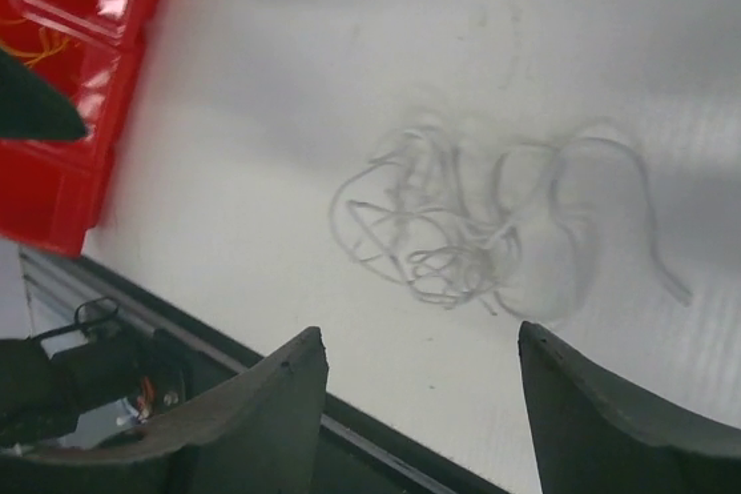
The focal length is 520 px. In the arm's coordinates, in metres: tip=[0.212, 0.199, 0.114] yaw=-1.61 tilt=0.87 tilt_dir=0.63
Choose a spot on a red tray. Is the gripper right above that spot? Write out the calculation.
Red tray: pixel (77, 4)
Spot straight below the gripper: (566, 266)
Gap right in the picture: about -0.321 m
Gap up in the picture: about 0.147 m
Picture right, in the arm's axes = (cos(yaw), sin(yaw)) = (cos(-1.61), sin(-1.61)) = (-0.039, -0.999)
Picture up, in the arm's axes = (-sin(yaw), cos(yaw)) = (0.999, -0.039)
Move = gap right * picture right + gap up * picture up = -0.321 * (-0.039, -0.999) + 0.147 * (0.999, -0.039) = (0.159, 0.315) m
Goal = tip + move = (0.212, 0.199) + (0.159, 0.315) = (0.371, 0.514) m
Length of the move = sqrt(0.159^2 + 0.315^2) = 0.353 m
Lined up (within 0.02 m)? 0.353 >= 0.02, so no
